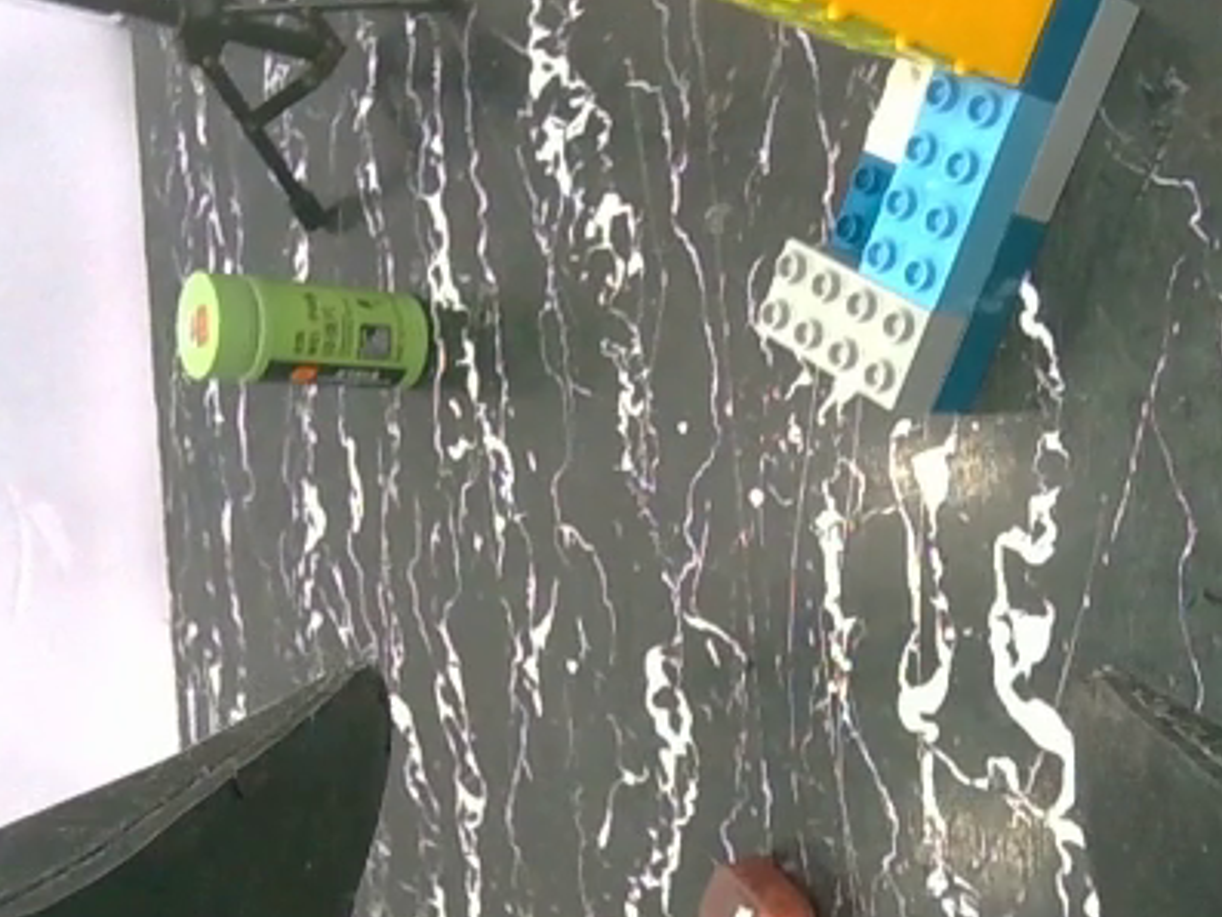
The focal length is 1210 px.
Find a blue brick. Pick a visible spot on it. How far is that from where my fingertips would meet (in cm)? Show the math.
Where the fingertips would meet: at (725, 693), depth: about 14.9 cm
Blue brick: at (869, 183), depth: about 38.2 cm
Forward = object depth - fingertip depth = 38.2 - 14.9 = 23.3 cm
Right of the fingertips: about 4.3 cm
Down from the fingertips: about -13.0 cm
Total distance = sqrt(forward^2 + right^2 + down^2) = sqrt(23.3^2 + 4.3^2 + (-13.0)^2) = 27.0 cm
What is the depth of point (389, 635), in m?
0.650
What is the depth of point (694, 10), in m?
0.469
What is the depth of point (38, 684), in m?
0.858
